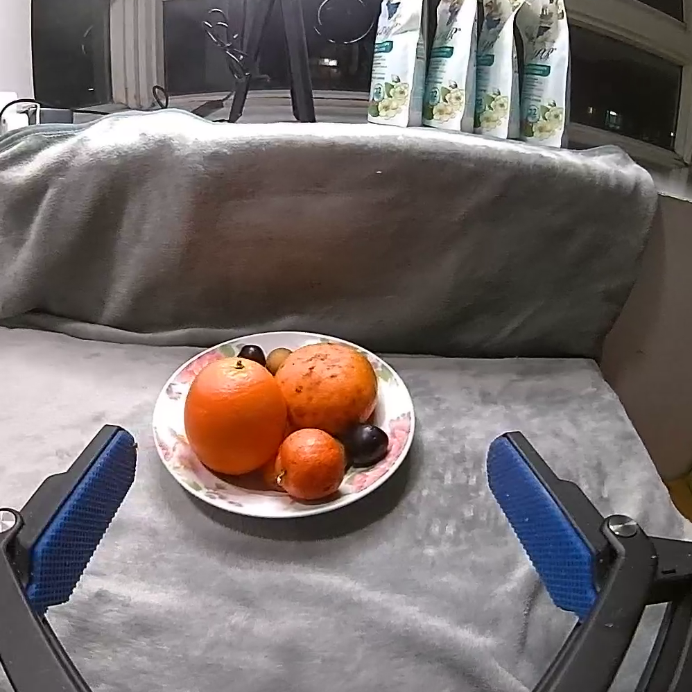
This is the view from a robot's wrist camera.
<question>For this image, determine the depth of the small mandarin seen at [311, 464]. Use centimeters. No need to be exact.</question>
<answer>That's 21cm.</answer>
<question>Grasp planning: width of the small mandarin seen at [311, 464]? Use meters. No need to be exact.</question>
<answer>Around 0.04m across.</answer>
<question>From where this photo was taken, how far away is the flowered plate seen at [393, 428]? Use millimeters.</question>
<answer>It's roughly 274mm from the lens.</answer>
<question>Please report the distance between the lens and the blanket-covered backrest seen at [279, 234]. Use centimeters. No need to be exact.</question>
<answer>Approximately 34cm.</answer>
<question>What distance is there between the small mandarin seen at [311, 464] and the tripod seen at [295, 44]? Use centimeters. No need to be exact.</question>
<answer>That's roughly 36cm.</answer>
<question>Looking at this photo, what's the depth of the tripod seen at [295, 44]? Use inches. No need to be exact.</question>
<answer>Approximately 14in.</answer>
